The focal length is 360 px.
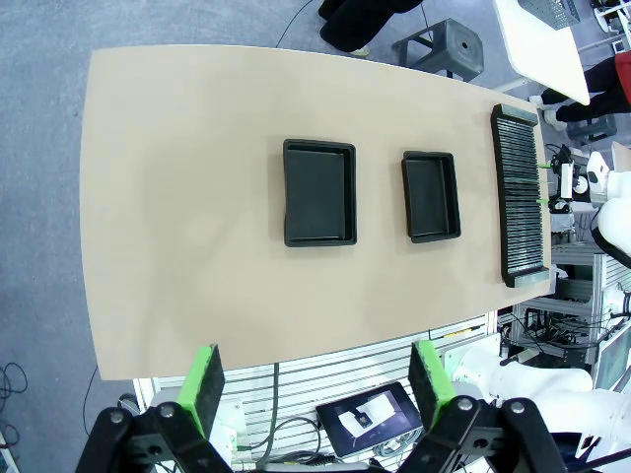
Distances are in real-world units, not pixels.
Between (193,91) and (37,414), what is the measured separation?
63.58 inches

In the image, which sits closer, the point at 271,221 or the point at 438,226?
the point at 271,221

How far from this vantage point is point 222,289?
0.599 meters

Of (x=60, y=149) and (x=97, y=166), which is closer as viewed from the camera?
(x=97, y=166)

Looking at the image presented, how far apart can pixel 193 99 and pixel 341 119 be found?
28.6cm

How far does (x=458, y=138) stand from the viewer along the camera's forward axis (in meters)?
0.788

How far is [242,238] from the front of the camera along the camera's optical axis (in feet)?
2.000

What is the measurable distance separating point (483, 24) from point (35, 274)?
310.1cm

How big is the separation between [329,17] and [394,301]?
4.972 ft

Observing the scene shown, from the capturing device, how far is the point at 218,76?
1.910 feet

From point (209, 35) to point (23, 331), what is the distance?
156.3 cm

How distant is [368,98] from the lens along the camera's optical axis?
0.694 m

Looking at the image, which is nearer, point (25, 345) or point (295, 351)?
point (295, 351)

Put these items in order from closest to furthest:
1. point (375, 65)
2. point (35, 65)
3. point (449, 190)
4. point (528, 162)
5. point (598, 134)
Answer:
point (375, 65)
point (449, 190)
point (528, 162)
point (35, 65)
point (598, 134)

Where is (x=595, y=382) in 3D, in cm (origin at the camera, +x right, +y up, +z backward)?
(144.7, -73.1, -131.6)

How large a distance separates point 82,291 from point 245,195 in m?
1.079

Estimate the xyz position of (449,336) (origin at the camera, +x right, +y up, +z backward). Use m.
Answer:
(0.386, -0.276, -0.957)

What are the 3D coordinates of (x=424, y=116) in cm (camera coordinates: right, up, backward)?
(24.6, 28.3, -74.8)

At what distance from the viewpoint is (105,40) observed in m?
1.206

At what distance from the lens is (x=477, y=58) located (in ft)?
4.724

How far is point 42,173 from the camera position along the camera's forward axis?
1.146 meters

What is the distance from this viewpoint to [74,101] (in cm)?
117.9

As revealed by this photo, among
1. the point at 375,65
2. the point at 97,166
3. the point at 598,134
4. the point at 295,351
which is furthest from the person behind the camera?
the point at 598,134
